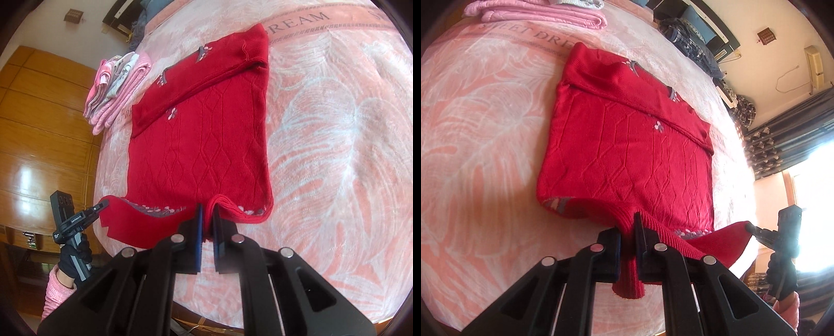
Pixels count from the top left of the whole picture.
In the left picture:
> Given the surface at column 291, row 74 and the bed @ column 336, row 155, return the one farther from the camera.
The more distant is the surface at column 291, row 74.
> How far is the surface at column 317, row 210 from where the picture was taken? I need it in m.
Roughly 0.151 m from the viewpoint.
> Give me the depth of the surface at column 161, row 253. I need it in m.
Maybe 0.068 m.
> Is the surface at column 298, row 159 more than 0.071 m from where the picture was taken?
yes
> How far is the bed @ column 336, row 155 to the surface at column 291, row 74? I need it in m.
Just about 0.146 m.
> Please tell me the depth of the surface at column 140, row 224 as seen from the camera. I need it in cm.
20.2 cm or so.
